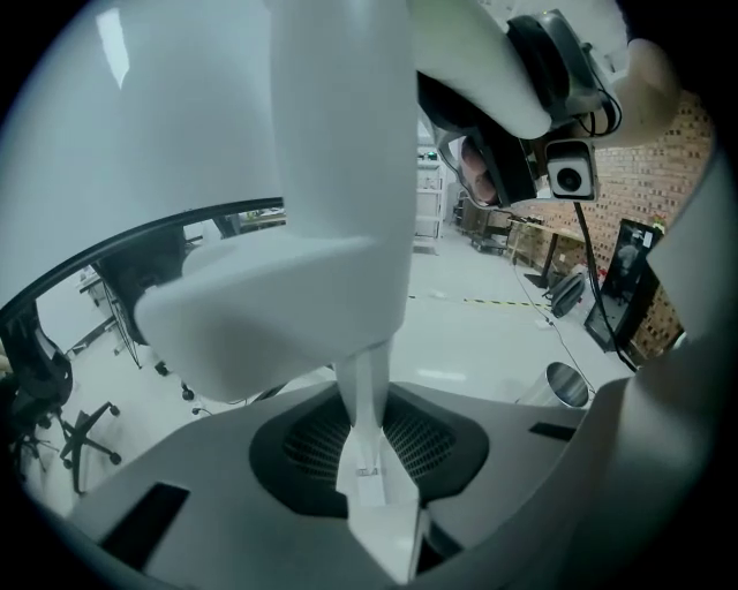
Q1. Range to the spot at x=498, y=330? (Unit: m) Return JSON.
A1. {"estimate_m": 1.12}

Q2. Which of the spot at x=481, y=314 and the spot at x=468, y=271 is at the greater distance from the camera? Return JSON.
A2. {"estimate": "spot at x=468, y=271"}

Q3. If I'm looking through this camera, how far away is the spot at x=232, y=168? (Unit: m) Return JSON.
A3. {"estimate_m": 0.22}

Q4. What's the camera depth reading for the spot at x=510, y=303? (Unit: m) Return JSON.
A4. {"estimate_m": 1.42}

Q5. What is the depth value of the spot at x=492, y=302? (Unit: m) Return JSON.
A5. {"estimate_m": 1.46}

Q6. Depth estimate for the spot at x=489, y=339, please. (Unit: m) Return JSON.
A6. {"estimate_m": 1.05}

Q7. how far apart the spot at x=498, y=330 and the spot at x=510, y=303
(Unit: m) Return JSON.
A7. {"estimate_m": 0.53}

